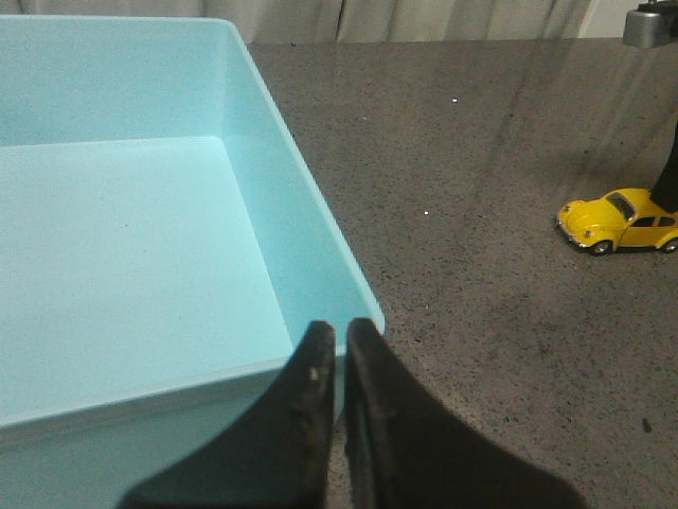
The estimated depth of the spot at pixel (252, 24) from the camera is 0.628 metres.
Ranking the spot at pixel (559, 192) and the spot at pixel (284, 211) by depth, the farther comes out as the spot at pixel (559, 192).
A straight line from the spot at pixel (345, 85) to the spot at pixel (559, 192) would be 0.260 metres long.
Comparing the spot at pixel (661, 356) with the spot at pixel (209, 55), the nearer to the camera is the spot at pixel (661, 356).
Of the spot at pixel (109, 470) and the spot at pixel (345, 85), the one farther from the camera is the spot at pixel (345, 85).
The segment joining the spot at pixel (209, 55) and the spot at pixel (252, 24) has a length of 0.242 metres.
